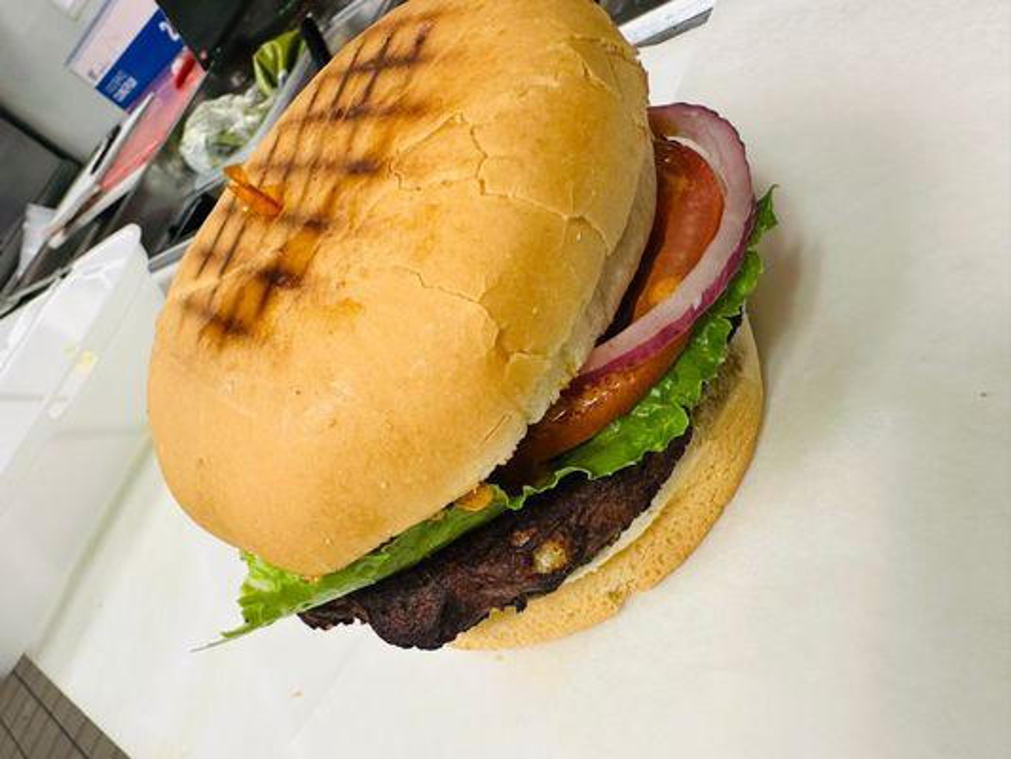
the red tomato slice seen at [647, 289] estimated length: 80 mm
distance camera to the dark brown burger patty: 303 mm
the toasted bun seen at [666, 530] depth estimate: 321 mm
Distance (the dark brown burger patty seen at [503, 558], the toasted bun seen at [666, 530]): 44 mm
